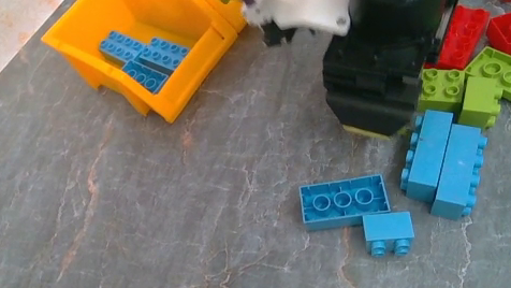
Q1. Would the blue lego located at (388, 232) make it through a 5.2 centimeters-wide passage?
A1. yes

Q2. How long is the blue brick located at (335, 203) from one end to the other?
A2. 6.4 centimeters

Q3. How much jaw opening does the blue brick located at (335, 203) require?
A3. 3.5 centimeters

